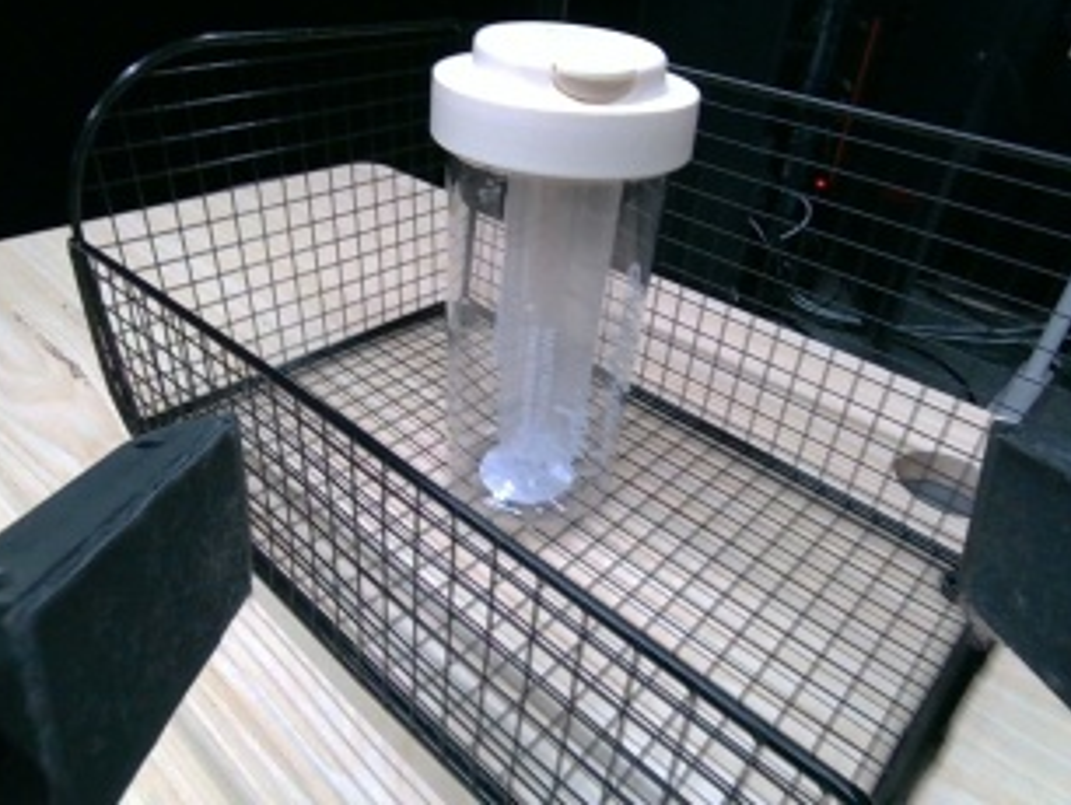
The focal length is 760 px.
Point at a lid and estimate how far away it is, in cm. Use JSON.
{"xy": [561, 103], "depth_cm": 20.9}
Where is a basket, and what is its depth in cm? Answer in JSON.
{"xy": [824, 390], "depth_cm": 41.5}
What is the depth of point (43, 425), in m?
0.350
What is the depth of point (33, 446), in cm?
33.7
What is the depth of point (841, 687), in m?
0.259
